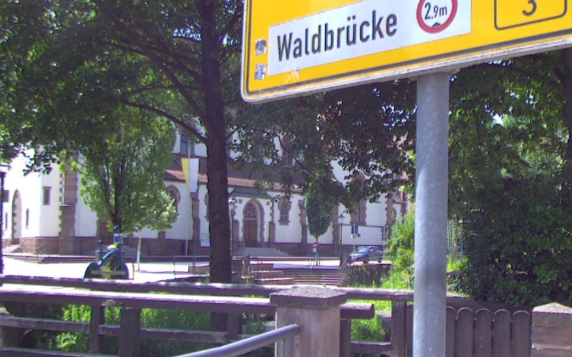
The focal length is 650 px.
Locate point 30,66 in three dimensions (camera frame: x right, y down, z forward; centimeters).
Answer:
(-399, -169, 1070)

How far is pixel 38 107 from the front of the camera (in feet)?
42.9

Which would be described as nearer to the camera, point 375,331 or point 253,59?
point 253,59

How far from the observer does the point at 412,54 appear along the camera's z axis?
2.59 meters

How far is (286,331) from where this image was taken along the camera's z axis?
72.5ft

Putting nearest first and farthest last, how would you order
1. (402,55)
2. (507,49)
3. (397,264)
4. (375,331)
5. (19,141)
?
1. (507,49)
2. (402,55)
3. (19,141)
4. (375,331)
5. (397,264)

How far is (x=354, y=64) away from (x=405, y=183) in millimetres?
13549

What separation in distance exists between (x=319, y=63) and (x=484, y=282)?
526 inches

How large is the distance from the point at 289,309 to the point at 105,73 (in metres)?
19.8

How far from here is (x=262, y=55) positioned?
3.19 meters

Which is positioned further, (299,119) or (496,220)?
(299,119)

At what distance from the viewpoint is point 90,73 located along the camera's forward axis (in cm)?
1037

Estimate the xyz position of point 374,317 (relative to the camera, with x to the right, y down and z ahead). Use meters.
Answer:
(2.45, 3.70, 17.49)

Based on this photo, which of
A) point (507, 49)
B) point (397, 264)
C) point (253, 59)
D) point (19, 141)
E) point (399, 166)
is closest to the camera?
point (507, 49)

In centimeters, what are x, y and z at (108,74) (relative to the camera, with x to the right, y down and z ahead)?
(-292, -165, 1118)

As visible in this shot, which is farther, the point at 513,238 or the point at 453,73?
the point at 513,238

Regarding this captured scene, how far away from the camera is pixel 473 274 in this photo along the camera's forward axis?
14968 mm

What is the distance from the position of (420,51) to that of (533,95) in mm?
15306

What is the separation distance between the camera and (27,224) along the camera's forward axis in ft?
187

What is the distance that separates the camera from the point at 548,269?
13.7 metres

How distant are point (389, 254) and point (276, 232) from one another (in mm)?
43175

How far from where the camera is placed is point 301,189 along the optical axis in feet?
52.5

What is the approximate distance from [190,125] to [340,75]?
11593 millimetres
